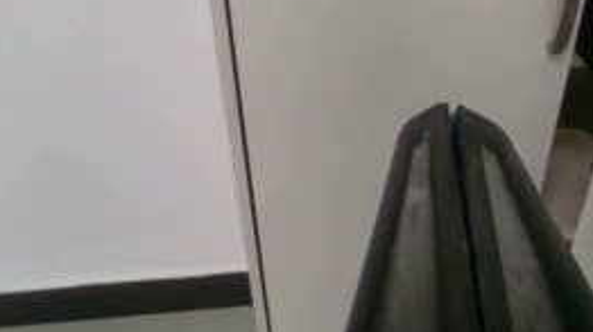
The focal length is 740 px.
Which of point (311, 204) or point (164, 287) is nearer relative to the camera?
point (311, 204)

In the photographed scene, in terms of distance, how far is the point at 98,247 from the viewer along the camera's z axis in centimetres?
102.1

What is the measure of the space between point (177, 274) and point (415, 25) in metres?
0.67

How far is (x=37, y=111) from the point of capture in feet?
2.85

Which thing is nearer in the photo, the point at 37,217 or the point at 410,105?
the point at 410,105

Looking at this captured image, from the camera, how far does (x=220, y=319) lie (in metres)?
1.09

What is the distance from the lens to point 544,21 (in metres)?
0.49

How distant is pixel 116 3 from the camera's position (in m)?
0.78

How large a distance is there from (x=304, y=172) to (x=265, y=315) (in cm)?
17.5

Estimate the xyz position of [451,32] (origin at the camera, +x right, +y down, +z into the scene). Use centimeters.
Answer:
(10.5, -9.0, 49.2)

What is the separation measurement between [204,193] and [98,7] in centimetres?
28.0

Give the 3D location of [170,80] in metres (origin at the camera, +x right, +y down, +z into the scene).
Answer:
(-0.137, -0.096, 0.848)

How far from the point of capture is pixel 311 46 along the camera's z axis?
0.49 meters

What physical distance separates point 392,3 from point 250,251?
245 mm

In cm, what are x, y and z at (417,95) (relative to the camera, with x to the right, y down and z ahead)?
(8.7, -5.0, 52.5)

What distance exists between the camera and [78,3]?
30.74 inches

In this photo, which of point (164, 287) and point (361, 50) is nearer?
point (361, 50)

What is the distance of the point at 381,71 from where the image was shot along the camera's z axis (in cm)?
50.6

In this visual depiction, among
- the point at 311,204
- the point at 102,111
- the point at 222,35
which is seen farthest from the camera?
the point at 102,111

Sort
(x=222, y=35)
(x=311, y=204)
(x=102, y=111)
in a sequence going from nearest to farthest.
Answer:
(x=222, y=35)
(x=311, y=204)
(x=102, y=111)

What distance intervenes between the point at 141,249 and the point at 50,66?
0.30 metres

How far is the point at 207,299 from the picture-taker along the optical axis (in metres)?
1.09

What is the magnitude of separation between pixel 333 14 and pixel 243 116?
0.319ft
